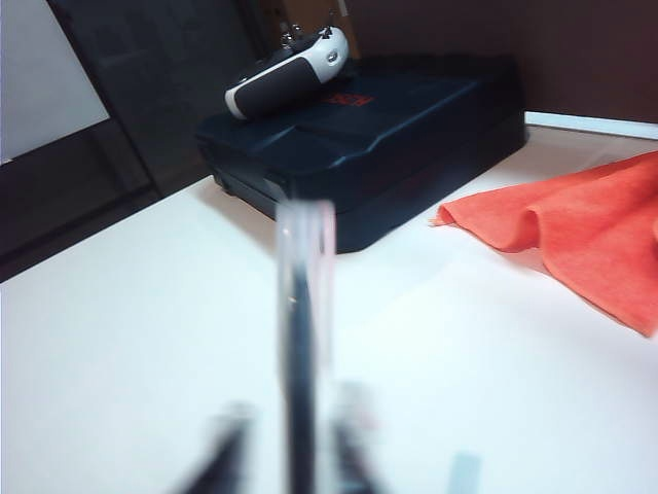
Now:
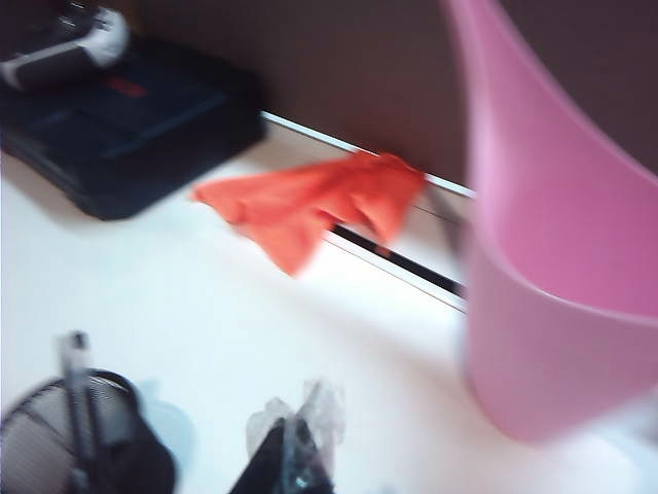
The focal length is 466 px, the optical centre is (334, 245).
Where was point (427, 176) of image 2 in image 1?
out of view
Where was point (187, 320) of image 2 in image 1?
[464, 401]
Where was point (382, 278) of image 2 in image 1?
out of view
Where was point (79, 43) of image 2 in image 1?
[300, 55]
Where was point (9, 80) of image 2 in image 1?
[231, 107]
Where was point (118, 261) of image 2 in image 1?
[349, 306]
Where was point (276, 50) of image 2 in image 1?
[552, 11]
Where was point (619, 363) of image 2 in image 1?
out of view
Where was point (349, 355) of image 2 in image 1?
out of view
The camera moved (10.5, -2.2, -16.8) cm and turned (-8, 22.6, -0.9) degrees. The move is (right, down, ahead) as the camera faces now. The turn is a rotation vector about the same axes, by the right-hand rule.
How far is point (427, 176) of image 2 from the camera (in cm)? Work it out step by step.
Match in image 1: out of view, so can't triangulate
Depth ≈ 57.0 cm
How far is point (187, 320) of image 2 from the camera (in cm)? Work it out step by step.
Match in image 1: (464, 401)
Lens distortion: small
Without the rotation = (464, 401) rotated by (8, -22.6, 0.9) degrees = (273, 328)
Parallax in x = 273 - 187 = 86 px
Pixels from centre = 273 - 334 = -61 px
Depth = (focal length * move right - pixels from centre * move ahead) / parallax = (466 * 10.5 - (-61) * (-16.8)) / 86 = (4893 - 1024.8) / 86 = 3868.2 / 86 = 45.0 cm
